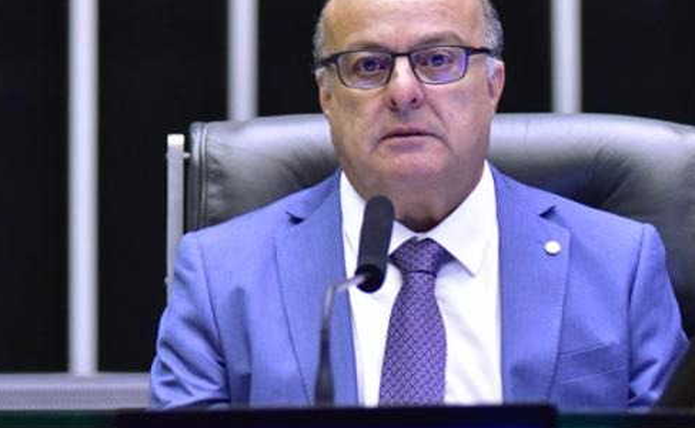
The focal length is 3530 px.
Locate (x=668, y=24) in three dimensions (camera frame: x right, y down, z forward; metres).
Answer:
(0.58, -0.34, 6.33)

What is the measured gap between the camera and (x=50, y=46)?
20.8ft

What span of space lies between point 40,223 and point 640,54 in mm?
1116

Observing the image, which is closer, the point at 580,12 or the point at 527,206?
the point at 527,206

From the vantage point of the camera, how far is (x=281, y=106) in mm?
6310

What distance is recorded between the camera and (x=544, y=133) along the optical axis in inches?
189

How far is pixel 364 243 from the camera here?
2755 mm

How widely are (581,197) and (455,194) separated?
0.30m

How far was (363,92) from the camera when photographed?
14.6ft

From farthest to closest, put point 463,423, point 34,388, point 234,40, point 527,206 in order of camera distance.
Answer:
point 234,40
point 527,206
point 34,388
point 463,423

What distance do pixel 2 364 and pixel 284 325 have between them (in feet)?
7.16

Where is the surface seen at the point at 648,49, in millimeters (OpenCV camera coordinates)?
(542, -297, 6336)

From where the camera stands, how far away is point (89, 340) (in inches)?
243

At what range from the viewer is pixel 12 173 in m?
6.32

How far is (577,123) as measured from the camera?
15.6 ft

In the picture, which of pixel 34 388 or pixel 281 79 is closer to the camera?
pixel 34 388

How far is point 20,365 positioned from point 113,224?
0.99ft

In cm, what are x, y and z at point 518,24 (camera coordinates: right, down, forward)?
(31, -34, 631)

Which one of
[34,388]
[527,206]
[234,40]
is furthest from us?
[234,40]

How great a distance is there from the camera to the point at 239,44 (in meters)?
6.16

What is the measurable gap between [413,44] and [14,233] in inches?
77.3

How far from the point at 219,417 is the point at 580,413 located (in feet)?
0.70

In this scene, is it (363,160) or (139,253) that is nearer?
(363,160)
